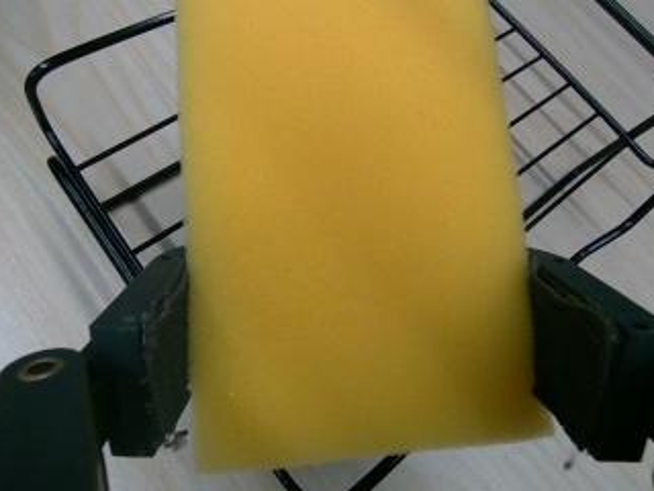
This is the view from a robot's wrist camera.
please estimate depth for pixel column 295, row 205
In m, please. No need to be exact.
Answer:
0.09
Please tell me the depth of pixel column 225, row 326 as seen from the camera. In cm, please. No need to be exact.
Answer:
8
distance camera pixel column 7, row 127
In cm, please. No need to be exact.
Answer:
18
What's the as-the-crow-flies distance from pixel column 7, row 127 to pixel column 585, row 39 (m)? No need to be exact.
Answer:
0.30
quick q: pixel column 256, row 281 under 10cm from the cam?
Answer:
yes
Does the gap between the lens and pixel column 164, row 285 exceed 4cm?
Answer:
yes
